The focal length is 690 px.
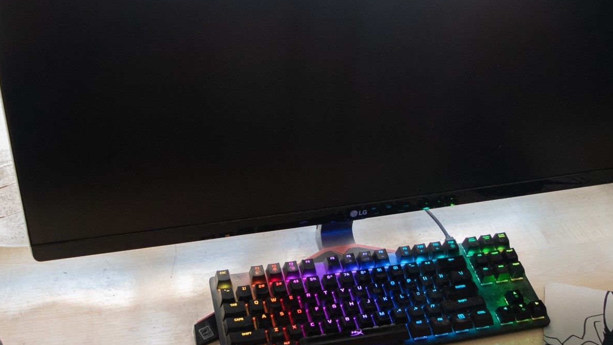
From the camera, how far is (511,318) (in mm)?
818

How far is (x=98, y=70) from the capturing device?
0.71 m

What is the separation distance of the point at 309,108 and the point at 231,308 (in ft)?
0.81

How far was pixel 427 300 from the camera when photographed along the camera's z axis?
2.72 feet

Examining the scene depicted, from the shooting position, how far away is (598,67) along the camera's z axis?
857mm

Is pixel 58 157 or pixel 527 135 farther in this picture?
pixel 527 135

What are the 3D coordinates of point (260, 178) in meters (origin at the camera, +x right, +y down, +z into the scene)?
(-0.05, 0.01, 0.81)

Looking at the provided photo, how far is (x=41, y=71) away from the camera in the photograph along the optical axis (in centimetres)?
70

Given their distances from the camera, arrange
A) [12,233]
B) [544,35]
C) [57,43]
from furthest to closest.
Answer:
[12,233]
[544,35]
[57,43]

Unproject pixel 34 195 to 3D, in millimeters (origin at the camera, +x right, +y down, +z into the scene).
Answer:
(-299, 25, 759)

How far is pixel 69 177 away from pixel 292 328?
0.30 metres

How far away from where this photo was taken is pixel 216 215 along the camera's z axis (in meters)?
0.82

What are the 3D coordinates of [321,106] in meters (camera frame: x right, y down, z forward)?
(0.02, -0.08, 0.79)

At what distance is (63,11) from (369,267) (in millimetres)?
462

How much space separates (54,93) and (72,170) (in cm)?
9

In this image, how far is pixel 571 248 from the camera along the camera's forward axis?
3.21ft

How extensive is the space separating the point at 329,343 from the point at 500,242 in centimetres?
28

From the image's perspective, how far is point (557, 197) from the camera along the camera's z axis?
1101 mm

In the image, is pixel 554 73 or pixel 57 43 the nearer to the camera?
pixel 57 43

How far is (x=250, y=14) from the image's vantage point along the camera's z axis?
72cm

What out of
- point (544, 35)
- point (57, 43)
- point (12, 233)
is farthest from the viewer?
point (12, 233)

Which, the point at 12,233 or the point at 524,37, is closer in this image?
the point at 524,37

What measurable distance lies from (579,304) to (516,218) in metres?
0.21
